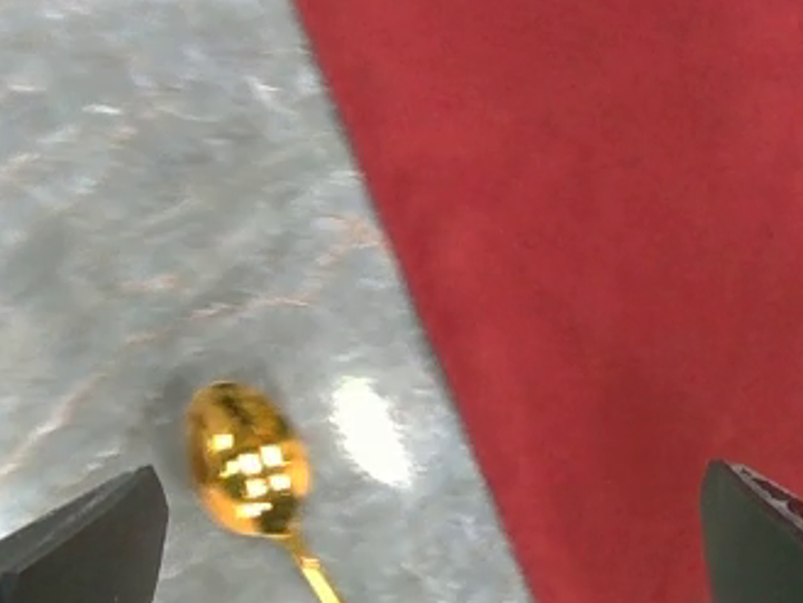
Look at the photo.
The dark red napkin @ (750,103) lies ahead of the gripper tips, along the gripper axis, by 30.4 cm.
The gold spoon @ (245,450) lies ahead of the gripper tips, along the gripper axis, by 10.8 cm.
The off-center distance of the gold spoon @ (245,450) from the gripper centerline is 6.5 cm left.
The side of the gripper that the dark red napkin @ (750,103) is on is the right.
